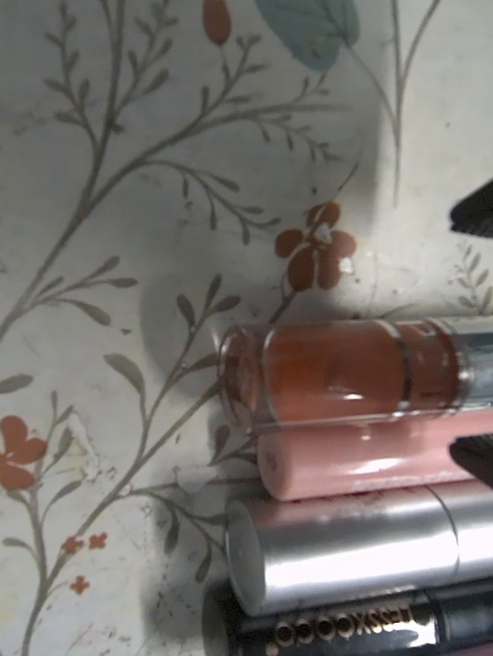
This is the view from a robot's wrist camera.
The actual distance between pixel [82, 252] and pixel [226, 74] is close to 45mm.
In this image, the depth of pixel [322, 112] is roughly 108mm.
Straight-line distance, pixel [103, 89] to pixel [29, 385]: 60mm.
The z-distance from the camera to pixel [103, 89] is 92mm.
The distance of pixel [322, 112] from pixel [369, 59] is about 15mm.
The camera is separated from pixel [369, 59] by 110mm.
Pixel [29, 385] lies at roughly 97mm from the camera.
